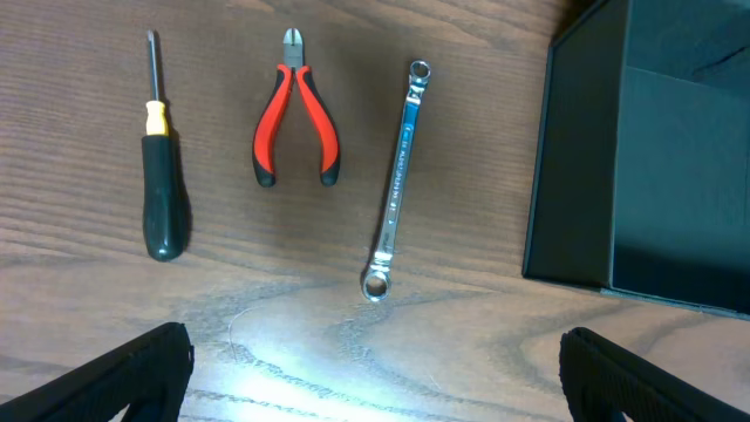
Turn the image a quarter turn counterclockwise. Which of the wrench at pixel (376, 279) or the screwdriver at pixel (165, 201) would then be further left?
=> the screwdriver
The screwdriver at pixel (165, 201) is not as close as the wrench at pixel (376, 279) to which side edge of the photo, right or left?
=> right
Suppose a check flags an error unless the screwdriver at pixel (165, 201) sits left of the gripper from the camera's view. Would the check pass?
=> yes
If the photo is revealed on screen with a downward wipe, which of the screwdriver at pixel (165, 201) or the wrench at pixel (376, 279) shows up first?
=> the screwdriver
